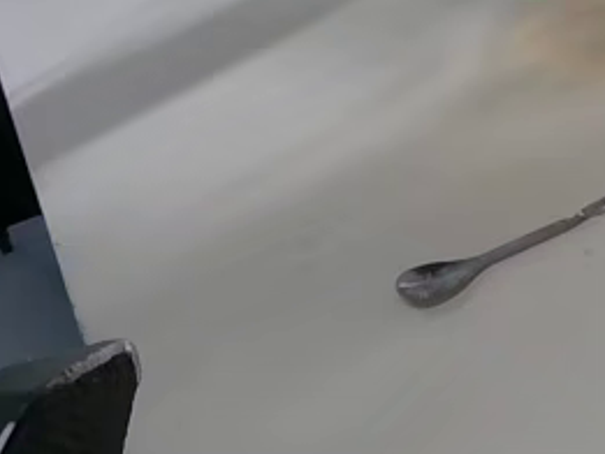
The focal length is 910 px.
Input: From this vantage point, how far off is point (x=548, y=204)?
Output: 0.318 m.
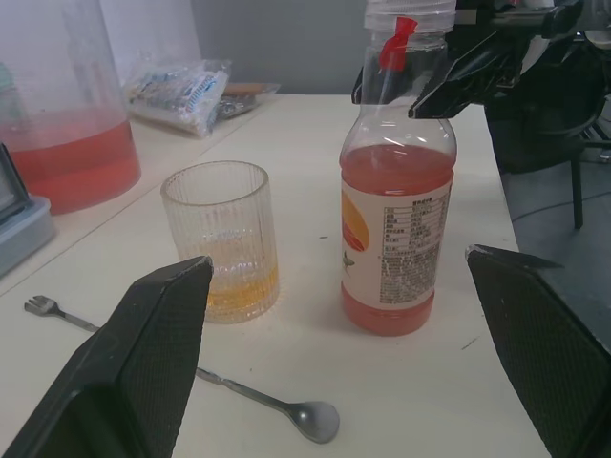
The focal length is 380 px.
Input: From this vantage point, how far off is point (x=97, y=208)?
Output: 0.416 m.
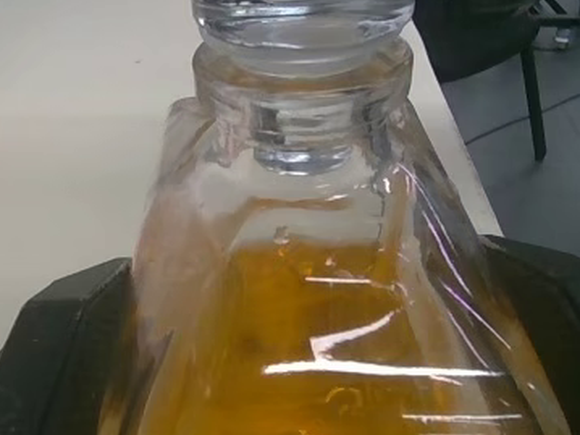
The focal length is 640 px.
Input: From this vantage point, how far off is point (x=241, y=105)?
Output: 0.083 m.
